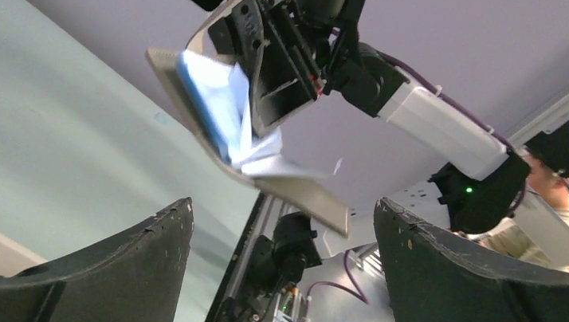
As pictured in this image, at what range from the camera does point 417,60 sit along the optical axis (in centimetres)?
69.6

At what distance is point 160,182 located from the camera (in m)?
0.604

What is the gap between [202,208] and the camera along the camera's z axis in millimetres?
628

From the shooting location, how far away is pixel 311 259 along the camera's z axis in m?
0.514

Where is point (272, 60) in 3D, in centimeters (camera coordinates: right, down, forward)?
(-1.0, -8.3, 28.5)

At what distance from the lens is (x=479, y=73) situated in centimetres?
69.0

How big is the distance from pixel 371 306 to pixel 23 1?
38.63 inches

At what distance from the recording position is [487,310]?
0.214 feet

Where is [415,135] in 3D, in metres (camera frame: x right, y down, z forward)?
(0.158, -0.031, 0.412)

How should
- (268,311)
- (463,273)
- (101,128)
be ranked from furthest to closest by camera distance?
(101,128), (268,311), (463,273)

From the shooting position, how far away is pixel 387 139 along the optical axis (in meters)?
0.781

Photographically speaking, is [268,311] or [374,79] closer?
[374,79]

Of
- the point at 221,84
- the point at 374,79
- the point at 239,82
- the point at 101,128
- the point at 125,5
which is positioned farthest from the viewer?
the point at 125,5

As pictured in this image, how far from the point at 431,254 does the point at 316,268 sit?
0.677m

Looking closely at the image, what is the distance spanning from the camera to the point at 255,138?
9.26 inches

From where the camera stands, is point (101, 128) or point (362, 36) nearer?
point (101, 128)

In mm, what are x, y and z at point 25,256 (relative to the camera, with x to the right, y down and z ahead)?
(-246, 90, 323)

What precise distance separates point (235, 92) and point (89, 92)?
530 mm

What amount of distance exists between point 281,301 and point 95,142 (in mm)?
413

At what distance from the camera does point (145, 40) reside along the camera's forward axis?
76.0 centimetres

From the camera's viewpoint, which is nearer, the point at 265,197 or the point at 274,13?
the point at 274,13

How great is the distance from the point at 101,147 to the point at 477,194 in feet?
1.871

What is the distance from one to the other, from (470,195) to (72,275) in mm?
474
